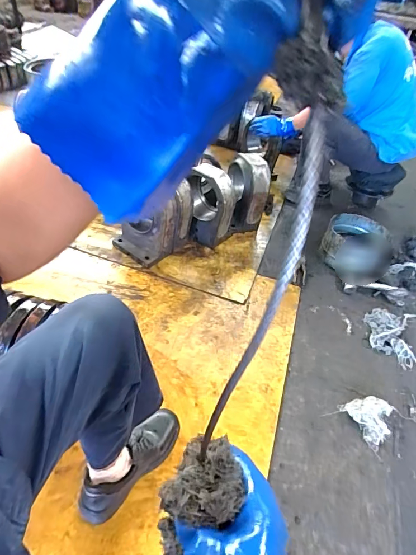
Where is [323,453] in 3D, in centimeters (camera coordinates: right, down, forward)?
(29.9, 45.5, 93.1)

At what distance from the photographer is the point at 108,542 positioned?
0.751 meters

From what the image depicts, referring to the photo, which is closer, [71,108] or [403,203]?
[71,108]

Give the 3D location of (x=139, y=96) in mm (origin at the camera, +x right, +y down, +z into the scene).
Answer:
(-36, -95, 185)

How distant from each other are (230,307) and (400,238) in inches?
38.23

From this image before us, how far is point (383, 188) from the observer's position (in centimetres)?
181.0

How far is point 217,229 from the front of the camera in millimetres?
1487

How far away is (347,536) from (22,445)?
0.743 m

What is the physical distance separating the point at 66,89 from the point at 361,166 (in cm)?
180.0

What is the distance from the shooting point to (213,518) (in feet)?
1.107

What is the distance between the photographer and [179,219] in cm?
137.2

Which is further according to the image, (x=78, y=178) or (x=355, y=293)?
(x=355, y=293)

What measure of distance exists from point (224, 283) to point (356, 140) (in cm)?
91.3

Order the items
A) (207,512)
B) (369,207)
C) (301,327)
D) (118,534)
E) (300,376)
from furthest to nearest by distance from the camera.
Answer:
1. (369,207)
2. (301,327)
3. (300,376)
4. (118,534)
5. (207,512)

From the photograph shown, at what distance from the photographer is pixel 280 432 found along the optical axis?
97.7 centimetres

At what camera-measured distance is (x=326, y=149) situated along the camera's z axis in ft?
5.580

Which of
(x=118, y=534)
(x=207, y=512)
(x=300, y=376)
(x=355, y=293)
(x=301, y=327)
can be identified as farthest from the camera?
(x=355, y=293)

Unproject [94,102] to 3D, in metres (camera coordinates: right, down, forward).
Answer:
(-0.061, -0.094, 0.190)

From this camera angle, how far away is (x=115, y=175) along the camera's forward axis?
0.209 meters

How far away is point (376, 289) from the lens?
1.417 metres

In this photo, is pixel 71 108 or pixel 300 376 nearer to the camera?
pixel 71 108

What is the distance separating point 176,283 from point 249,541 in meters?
1.070

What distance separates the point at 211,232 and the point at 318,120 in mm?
708
